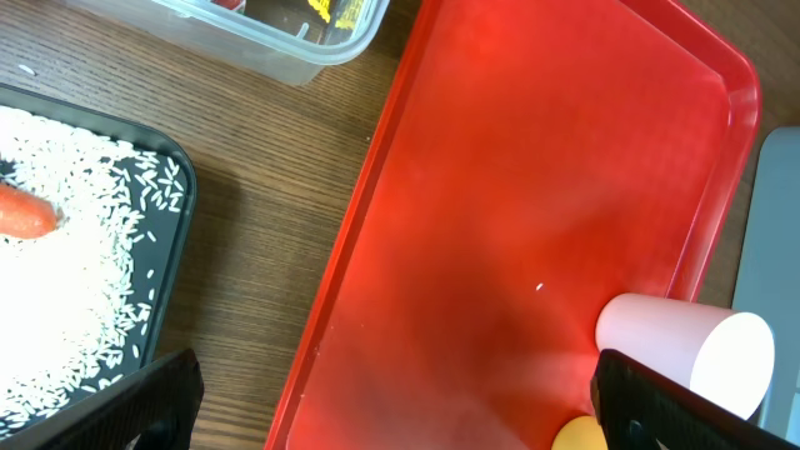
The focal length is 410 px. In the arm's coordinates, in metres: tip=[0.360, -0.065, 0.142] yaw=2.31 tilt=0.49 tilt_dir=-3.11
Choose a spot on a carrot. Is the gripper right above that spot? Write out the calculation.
Carrot: pixel (29, 220)
Spot straight below the gripper: (313, 259)
Error right in the picture ≈ -0.126 m
Error up in the picture ≈ 0.026 m
Picture right, in the arm's axes = (cos(yaw), sin(yaw)) = (cos(2.31), sin(2.31)) = (-0.674, 0.739)
Picture up, in the arm's axes = (-sin(yaw), cos(yaw)) = (-0.739, -0.674)
Move = error right × picture right + error up × picture up = -0.126 × (-0.674, 0.739) + 0.026 × (-0.739, -0.674) = (0.066, -0.111) m
New position = tip + move = (0.360, -0.065) + (0.066, -0.111) = (0.426, -0.176) m
Distance to move = √(0.066² + (-0.111)²) = 0.129 m
Lined up (within 0.02 m)? 0.129 ≥ 0.02, so no
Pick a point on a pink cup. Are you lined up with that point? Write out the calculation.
Pink cup: pixel (704, 344)
Spot straight below the gripper: (313, 259)
Error right in the picture ≈ 0.212 m
Error up in the picture ≈ -0.046 m
Picture right, in the arm's axes = (cos(yaw), sin(yaw)) = (cos(2.31), sin(2.31)) = (-0.674, 0.739)
Picture up, in the arm's axes = (-sin(yaw), cos(yaw)) = (-0.739, -0.674)
Move = error right × picture right + error up × picture up = 0.212 × (-0.674, 0.739) + (-0.046) × (-0.739, -0.674) = (-0.109, 0.188) m
New position = tip + move = (0.360, -0.065) + (-0.109, 0.188) = (0.251, 0.123) m
Distance to move = √((-0.109)² + 0.188²) = 0.217 m
Lined up (within 0.02 m)? 0.217 ≥ 0.02, so no
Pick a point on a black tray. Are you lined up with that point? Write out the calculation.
Black tray: pixel (156, 256)
Spot straight below the gripper: (313, 259)
Error right in the picture ≈ -0.081 m
Error up in the picture ≈ 0.005 m
Picture right, in the arm's axes = (cos(yaw), sin(yaw)) = (cos(2.31), sin(2.31)) = (-0.674, 0.739)
Picture up, in the arm's axes = (-sin(yaw), cos(yaw)) = (-0.739, -0.674)
Move = error right × picture right + error up × picture up = -0.081 × (-0.674, 0.739) + 0.005 × (-0.739, -0.674) = (0.051, -0.063) m
New position = tip + move = (0.360, -0.065) + (0.051, -0.063) = (0.411, -0.128) m
Distance to move = √(0.051² + (-0.063)²) = 0.081 m
Lined up (within 0.02 m)? 0.081 ≥ 0.02, so no
